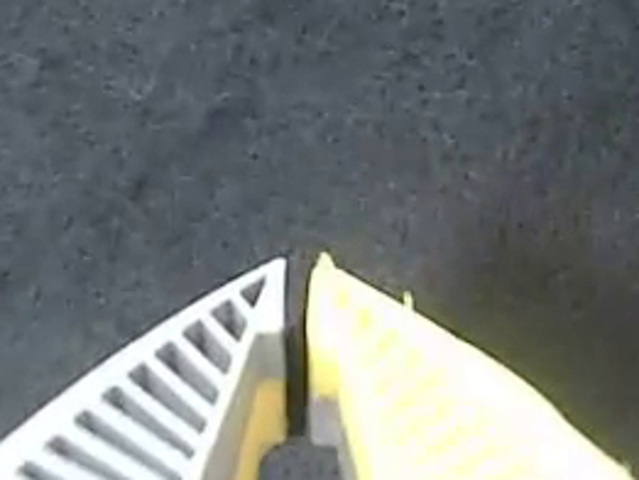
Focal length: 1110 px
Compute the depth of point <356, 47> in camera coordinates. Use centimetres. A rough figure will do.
15 centimetres
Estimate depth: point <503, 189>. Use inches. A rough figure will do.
6 inches
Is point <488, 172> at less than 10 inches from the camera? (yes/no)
yes
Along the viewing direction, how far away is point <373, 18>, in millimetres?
153 millimetres
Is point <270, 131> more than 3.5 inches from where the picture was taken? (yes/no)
yes
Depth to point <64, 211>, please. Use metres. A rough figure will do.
0.16 metres
